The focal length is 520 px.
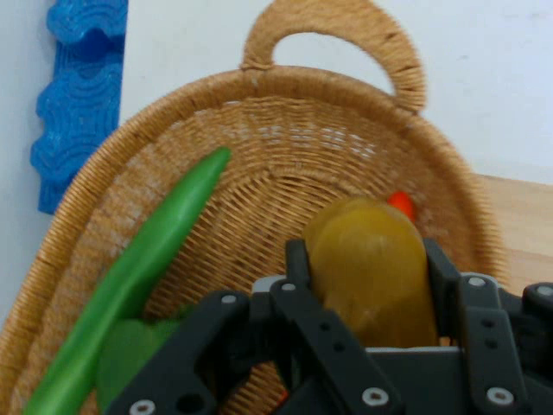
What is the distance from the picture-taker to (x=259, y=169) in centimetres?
36.9

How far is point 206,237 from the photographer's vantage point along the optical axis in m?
0.371

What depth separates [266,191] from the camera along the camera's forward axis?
36.6 cm

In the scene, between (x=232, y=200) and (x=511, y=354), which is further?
(x=232, y=200)

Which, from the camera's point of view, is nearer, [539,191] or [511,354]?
[511,354]

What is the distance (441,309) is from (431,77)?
0.844 ft

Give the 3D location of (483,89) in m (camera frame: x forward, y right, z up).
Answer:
(0.364, 0.142, 0.081)

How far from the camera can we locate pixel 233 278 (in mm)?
361

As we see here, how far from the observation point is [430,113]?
1.215ft

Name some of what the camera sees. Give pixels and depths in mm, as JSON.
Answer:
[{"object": "yellow-brown pepper", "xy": [367, 272], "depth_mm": 164}, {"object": "wicker basket", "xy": [285, 165], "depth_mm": 365}, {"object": "long green chili", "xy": [138, 269], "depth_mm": 337}]

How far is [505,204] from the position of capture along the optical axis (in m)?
0.335

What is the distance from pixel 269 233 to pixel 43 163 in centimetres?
28.0

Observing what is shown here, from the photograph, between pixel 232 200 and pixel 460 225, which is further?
pixel 232 200

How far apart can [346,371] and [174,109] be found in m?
0.255

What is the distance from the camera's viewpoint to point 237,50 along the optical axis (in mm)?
417

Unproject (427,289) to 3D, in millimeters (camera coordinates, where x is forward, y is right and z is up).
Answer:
(166, 47, -26)

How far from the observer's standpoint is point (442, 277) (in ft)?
0.513

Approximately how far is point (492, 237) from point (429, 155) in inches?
2.28
